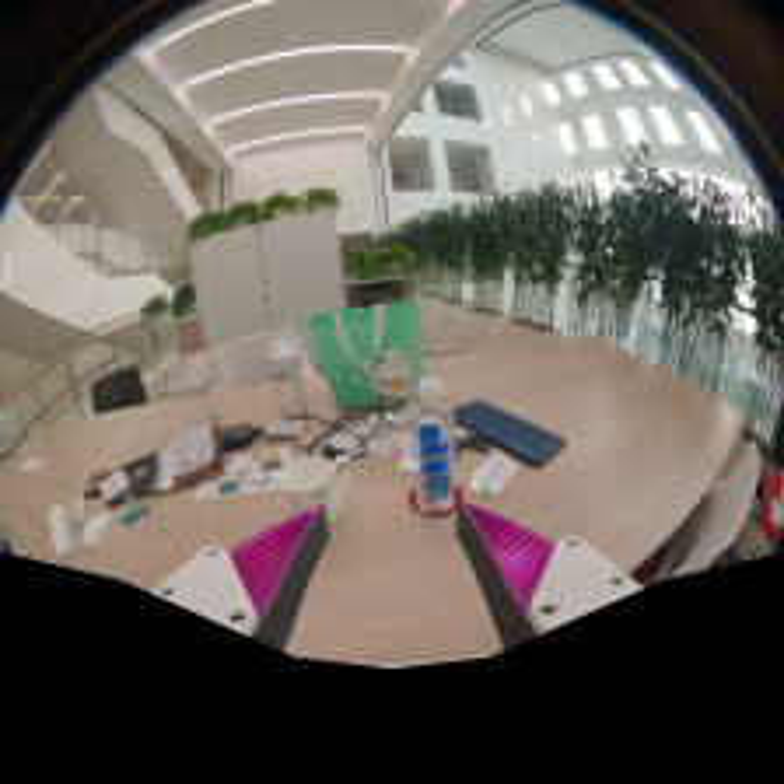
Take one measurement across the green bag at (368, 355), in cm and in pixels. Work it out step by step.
Real size ≈ 25.5 cm
Opposite edges: (322, 362), (419, 348)
Apparent size = √((419 − 322)² + (362 − 348)²) = 98 px
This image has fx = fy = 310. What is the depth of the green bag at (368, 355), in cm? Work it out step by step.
Distance = focal length × real size / apparent size = 310 × 25.5 / 98 = 80.7 cm
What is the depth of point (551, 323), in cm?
281.6
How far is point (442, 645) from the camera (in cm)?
24.6
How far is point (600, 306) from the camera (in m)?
2.152
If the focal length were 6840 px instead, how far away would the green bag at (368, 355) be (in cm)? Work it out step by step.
Distance = focal length × real size / apparent size = 6840 × 25.5 / 98 = 1779.8 cm
